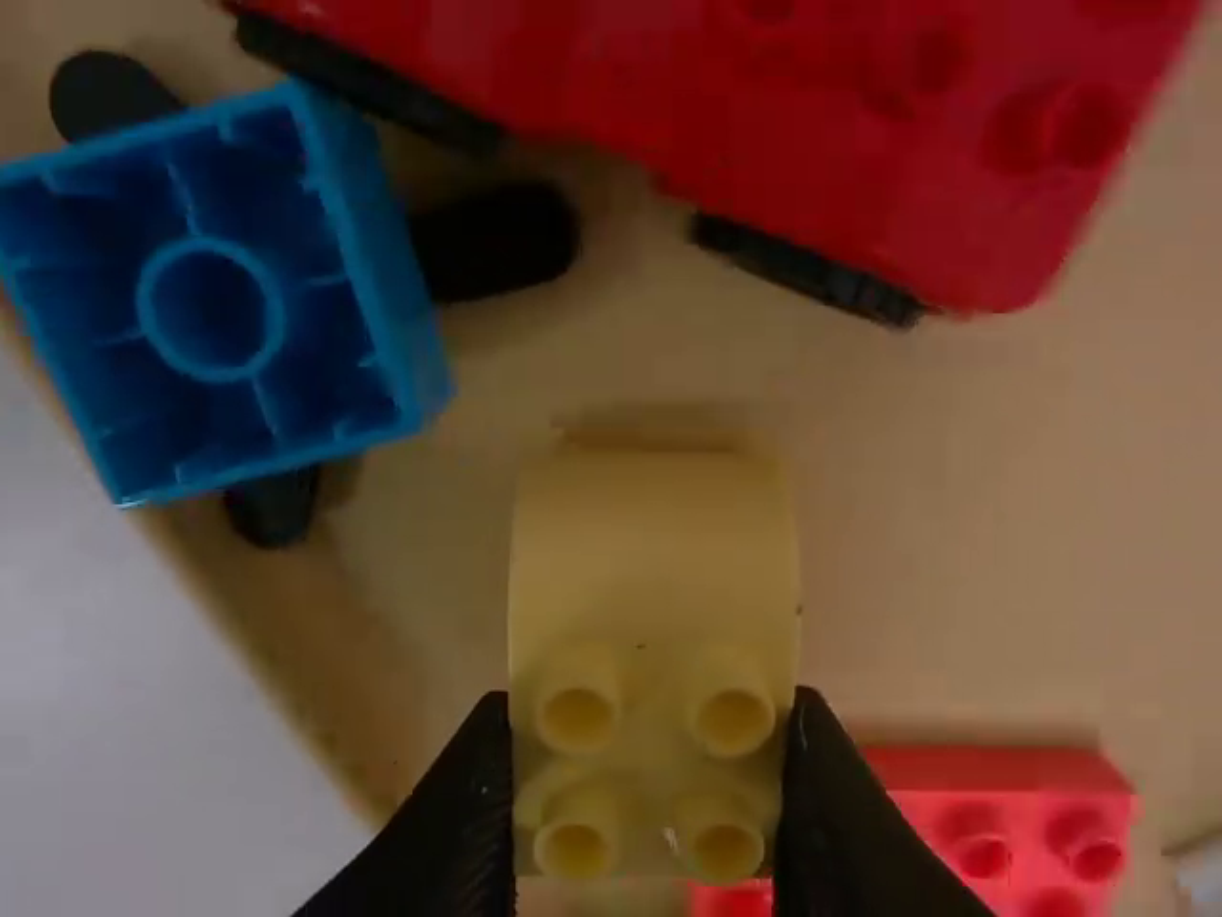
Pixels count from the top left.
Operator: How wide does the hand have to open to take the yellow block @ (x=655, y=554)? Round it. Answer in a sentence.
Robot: The span of the yellow block @ (x=655, y=554) from edge to edge is 0.03 metres.
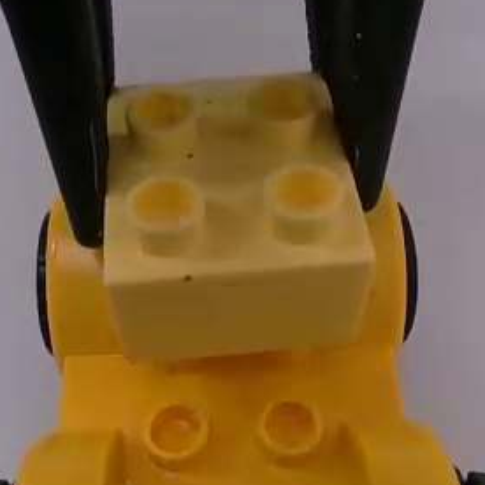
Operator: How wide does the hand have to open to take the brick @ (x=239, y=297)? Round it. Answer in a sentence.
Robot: The span of the brick @ (x=239, y=297) from edge to edge is 0.03 metres.
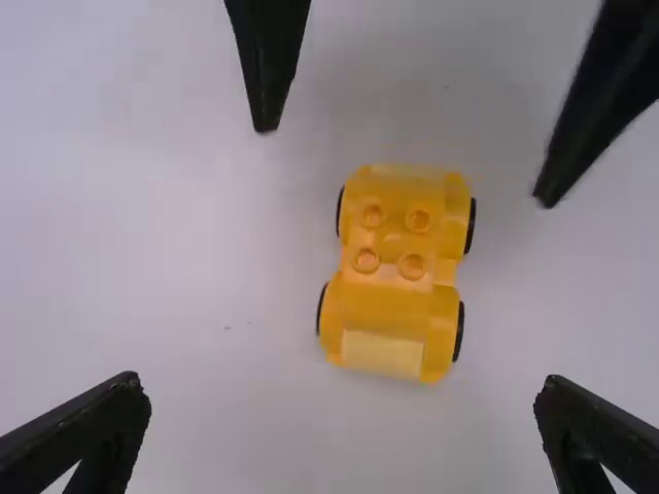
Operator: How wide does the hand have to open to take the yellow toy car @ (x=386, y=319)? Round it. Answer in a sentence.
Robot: The span of the yellow toy car @ (x=386, y=319) from edge to edge is 0.05 metres.
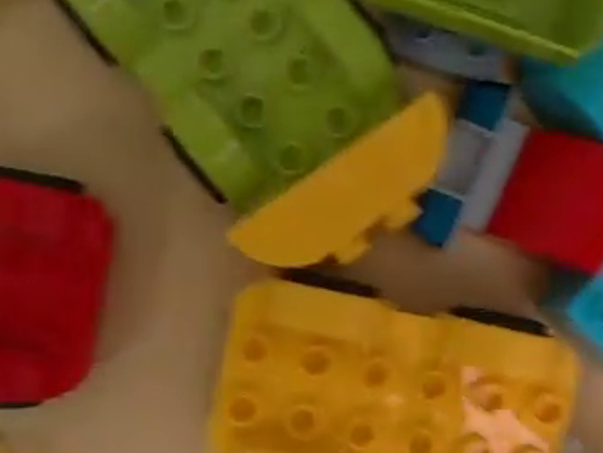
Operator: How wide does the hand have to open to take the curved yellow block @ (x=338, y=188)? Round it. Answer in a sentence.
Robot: The span of the curved yellow block @ (x=338, y=188) from edge to edge is 0.02 metres.
